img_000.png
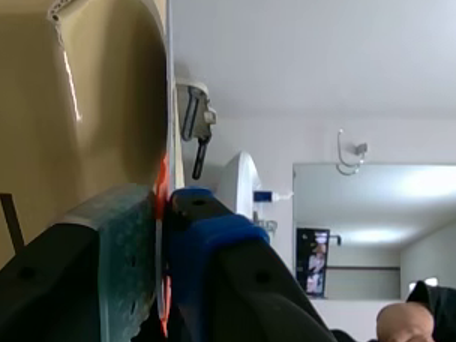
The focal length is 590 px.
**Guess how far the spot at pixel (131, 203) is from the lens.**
That's 0.11 m.

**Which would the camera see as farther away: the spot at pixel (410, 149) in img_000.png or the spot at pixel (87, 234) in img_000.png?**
The spot at pixel (410, 149) in img_000.png, by depth.

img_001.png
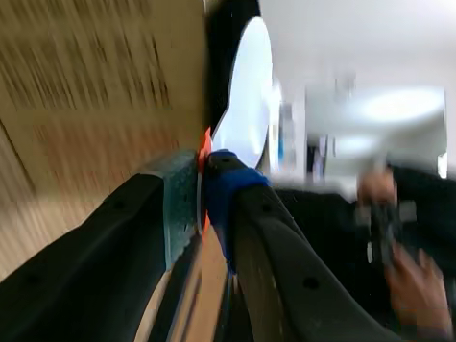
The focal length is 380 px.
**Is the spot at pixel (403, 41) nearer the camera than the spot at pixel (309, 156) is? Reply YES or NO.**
YES

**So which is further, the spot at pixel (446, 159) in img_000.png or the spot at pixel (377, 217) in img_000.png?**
The spot at pixel (377, 217) in img_000.png is more distant.

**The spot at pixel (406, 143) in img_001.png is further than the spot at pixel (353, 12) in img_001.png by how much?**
Around 0.71 m deeper.

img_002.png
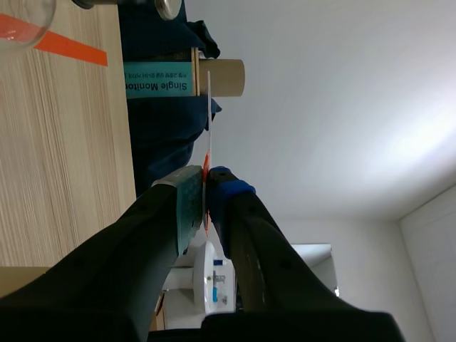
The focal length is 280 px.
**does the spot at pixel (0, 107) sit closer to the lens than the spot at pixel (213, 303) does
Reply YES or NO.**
YES

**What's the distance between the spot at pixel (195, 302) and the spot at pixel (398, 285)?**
roughly 1.71 m

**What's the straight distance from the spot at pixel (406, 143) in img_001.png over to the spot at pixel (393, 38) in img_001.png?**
About 0.81 m.

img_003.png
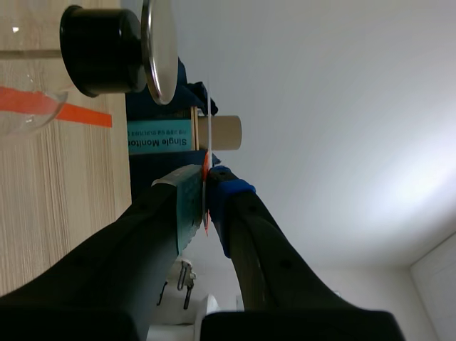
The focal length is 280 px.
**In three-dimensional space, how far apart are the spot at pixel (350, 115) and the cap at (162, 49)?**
About 1.16 m.

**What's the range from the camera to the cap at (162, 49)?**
Approximately 0.12 m.

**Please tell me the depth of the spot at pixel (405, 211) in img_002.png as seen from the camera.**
2.38 m, roughly.

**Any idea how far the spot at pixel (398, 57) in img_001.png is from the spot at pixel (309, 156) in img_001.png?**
I get 0.89 m.

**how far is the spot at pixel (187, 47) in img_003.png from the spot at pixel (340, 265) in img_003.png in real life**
roughly 2.22 m

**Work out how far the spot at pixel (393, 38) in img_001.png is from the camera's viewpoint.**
It's roughly 2.15 m from the lens.

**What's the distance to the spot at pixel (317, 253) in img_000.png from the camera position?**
The spot at pixel (317, 253) in img_000.png sits about 3.05 m away.

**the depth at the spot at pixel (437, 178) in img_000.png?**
I'd say 2.64 m.

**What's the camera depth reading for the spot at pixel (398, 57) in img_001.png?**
2.41 m from the camera.

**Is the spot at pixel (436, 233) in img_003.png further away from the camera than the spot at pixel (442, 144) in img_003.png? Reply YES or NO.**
YES

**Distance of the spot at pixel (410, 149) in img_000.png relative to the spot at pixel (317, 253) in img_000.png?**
About 0.77 m.

